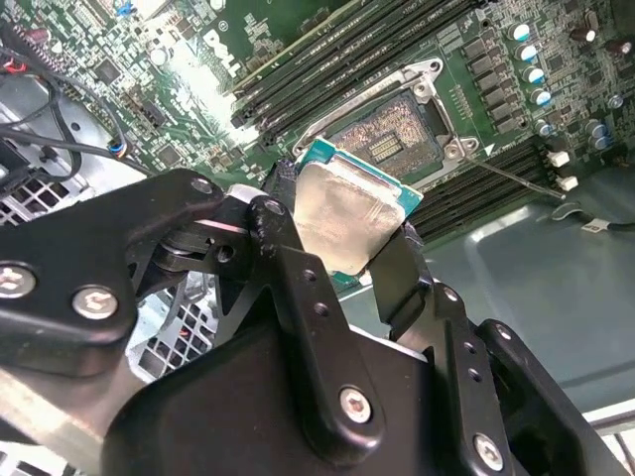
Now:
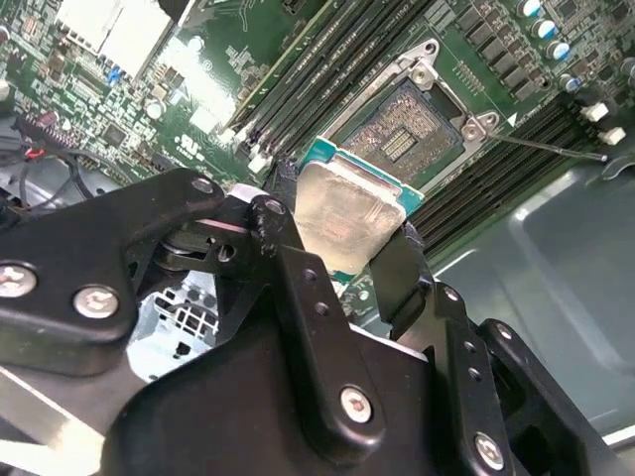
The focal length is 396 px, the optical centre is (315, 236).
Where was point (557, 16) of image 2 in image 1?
[546, 67]
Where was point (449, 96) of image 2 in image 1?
[441, 114]
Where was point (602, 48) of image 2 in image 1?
[575, 105]
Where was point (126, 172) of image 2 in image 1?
[111, 111]
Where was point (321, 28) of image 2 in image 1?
[343, 20]
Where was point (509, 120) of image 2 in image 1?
[486, 149]
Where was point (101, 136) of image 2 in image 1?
[93, 69]
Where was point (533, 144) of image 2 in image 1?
[504, 173]
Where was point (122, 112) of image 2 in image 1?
[122, 50]
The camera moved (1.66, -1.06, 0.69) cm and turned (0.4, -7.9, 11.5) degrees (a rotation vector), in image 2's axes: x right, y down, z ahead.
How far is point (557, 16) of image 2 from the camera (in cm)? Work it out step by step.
Same point in image 1: (546, 67)
Lens distortion: small
Corrected for the turn = (546, 67) rotated by (-0.4, 7.9, -11.5) degrees = (581, 3)
Parallax in x = 581 - 557 = 24 px
Pixels from centre = 581 - 315 = 266 px
Depth = (focal length * move right - pixels from centre * move ahead) / parallax = (396 * 1.66 - 266 * 0.69) / 24 = (657.36 - 183.54) / 24 = 473.82 / 24 = 19.7 cm
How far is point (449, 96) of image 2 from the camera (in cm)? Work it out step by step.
Same point in image 1: (441, 114)
Lens distortion: small
Corrected for the turn = (441, 114) rotated by (-0.4, 7.9, -11.5) degrees = (475, 81)
Parallax in x = 475 - 449 = 26 px
Pixels from centre = 475 - 315 = 160 px
Depth = (focal length * move right - pixels from centre * move ahead) / parallax = (396 * 1.66 - 160 * 0.69) / 26 = (657.36 - 110.4) / 26 = 546.96 / 26 = 21.0 cm
